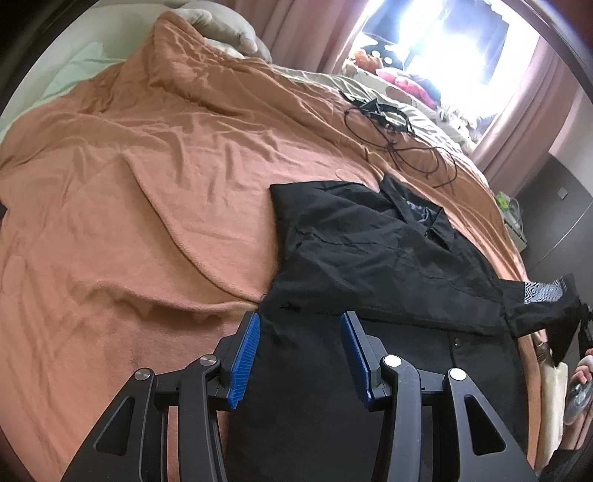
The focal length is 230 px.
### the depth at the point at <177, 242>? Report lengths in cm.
The depth is 19.8 cm.

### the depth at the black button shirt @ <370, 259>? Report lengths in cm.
The depth is 23.9 cm.

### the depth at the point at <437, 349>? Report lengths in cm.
The depth is 21.2 cm.

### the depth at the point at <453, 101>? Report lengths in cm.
The depth is 104.6 cm.

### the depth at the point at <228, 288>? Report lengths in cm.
The depth is 18.8 cm.

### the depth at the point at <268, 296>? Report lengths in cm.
The depth is 18.3 cm.

